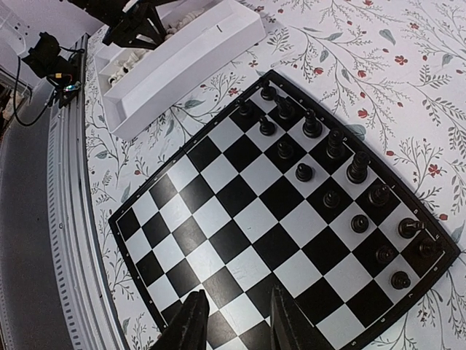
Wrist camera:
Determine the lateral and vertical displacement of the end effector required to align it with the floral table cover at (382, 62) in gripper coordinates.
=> Right: 18.0 centimeters and up: 10.5 centimeters.
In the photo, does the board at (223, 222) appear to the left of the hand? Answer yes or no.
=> Yes.
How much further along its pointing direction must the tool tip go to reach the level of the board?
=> 13.2 centimeters.
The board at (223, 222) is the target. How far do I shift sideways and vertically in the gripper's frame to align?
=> Left: 1.1 centimeters and down: 5.7 centimeters.
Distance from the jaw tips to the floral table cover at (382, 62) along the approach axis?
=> 21.4 centimeters.
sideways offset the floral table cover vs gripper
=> Right: 18.0 centimeters.
